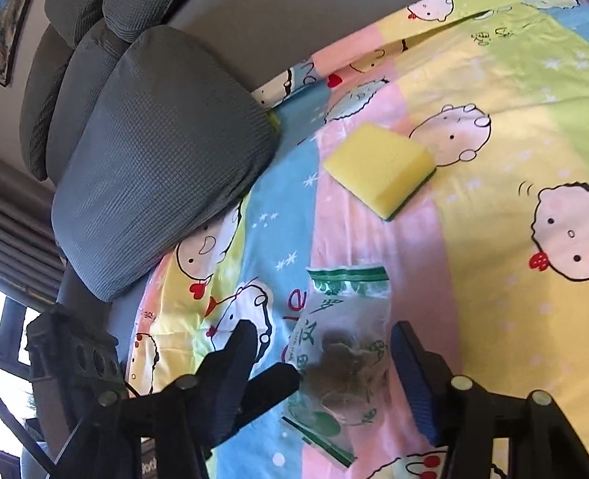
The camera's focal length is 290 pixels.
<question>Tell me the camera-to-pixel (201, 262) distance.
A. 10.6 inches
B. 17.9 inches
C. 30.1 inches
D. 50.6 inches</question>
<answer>B</answer>
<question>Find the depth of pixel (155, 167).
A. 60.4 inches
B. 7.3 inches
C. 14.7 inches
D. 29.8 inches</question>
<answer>C</answer>
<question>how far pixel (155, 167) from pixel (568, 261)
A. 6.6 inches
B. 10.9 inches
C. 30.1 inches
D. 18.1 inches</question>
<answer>D</answer>
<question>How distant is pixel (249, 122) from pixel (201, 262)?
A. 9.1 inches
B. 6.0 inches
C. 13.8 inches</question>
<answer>A</answer>
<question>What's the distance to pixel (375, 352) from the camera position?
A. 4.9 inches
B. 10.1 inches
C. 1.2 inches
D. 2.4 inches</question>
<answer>A</answer>
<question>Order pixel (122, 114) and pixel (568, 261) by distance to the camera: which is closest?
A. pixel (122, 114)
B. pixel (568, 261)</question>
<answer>B</answer>
